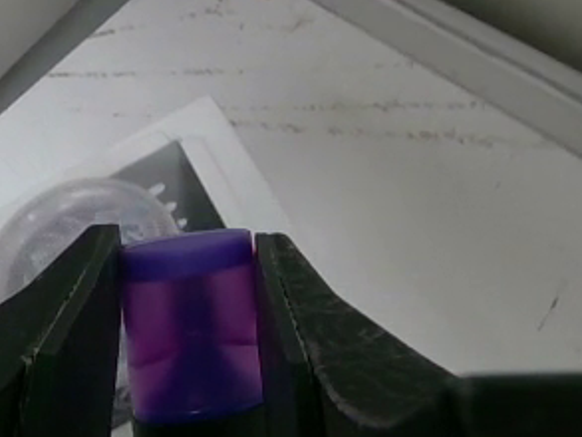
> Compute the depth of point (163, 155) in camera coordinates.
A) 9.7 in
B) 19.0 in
A
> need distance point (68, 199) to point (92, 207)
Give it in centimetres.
0.7 cm
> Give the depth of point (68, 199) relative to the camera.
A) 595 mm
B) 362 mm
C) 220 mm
C
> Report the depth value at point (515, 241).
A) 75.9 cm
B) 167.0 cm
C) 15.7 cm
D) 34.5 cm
D
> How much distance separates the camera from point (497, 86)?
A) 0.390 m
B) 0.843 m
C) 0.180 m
A
